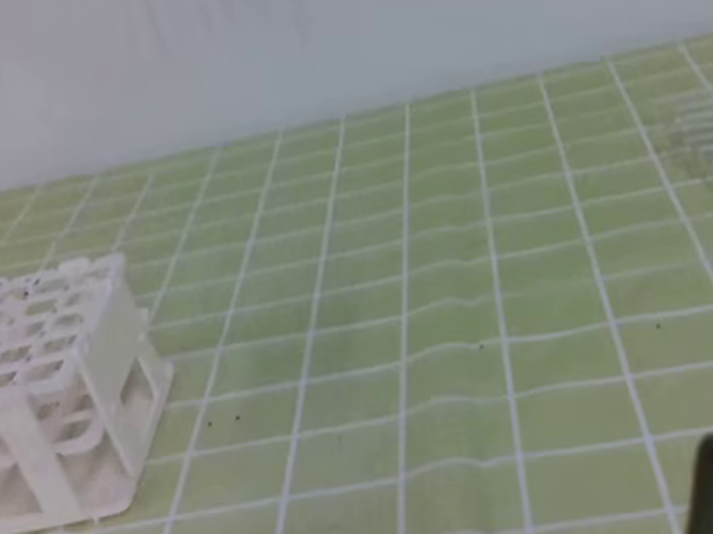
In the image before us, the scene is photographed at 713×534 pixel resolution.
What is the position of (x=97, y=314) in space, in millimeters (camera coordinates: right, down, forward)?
(-108, 20, 450)

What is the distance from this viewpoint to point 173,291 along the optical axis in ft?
1.964

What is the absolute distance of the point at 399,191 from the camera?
64.5 centimetres

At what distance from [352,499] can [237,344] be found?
146 mm

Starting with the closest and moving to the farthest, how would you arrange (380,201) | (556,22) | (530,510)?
(530,510) < (380,201) < (556,22)

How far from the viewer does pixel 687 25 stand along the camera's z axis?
2.488ft

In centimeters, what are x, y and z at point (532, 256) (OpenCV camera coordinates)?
(8.7, -0.5, 53.4)

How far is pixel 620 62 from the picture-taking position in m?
0.744

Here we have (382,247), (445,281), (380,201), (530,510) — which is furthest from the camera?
(380,201)

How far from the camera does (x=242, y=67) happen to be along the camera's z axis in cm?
78.3

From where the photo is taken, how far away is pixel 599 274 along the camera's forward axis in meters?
0.504

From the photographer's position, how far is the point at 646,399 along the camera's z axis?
16.27 inches

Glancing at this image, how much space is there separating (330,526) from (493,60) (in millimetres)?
465

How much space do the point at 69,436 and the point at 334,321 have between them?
14.6 centimetres

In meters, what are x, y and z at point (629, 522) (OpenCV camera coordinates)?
(0.091, 0.085, 0.358)

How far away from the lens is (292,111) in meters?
0.795

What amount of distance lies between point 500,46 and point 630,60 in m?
0.091

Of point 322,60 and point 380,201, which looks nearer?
point 380,201

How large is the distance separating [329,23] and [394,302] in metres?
0.307

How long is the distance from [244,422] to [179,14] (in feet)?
1.297

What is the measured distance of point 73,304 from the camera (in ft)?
1.538

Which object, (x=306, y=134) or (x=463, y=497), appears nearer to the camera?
(x=463, y=497)

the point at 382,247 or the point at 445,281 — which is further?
the point at 382,247
